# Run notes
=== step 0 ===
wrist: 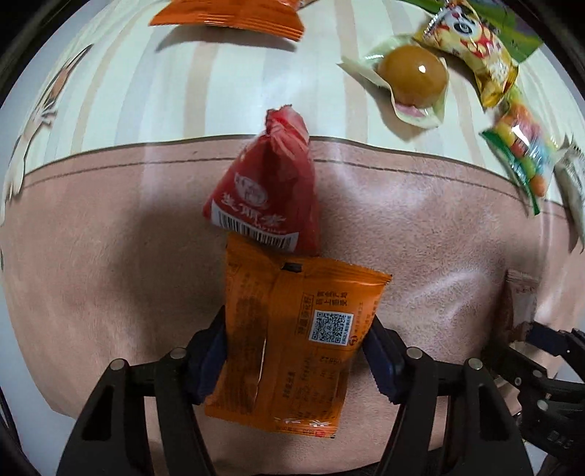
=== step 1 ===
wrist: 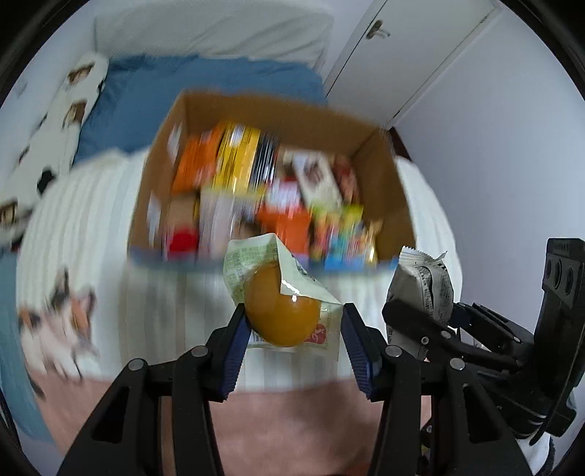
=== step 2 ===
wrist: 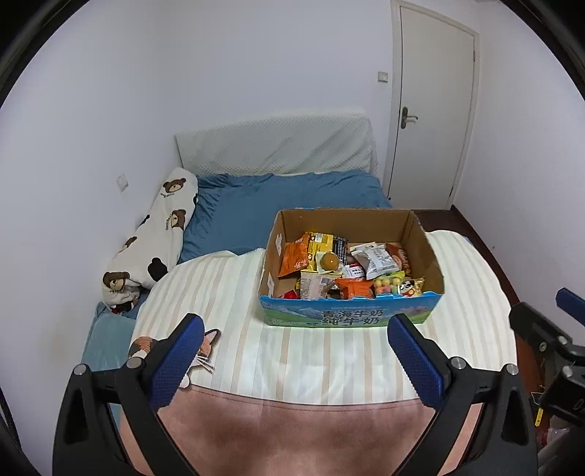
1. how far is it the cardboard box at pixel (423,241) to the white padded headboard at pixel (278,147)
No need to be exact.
144 centimeters
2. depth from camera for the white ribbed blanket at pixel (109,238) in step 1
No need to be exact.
24 centimeters
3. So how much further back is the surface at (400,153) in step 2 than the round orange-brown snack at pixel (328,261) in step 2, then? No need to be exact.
117 centimeters
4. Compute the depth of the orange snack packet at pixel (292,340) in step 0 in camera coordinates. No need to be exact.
9 centimeters
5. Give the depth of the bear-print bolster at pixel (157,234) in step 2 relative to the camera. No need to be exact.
106 centimeters
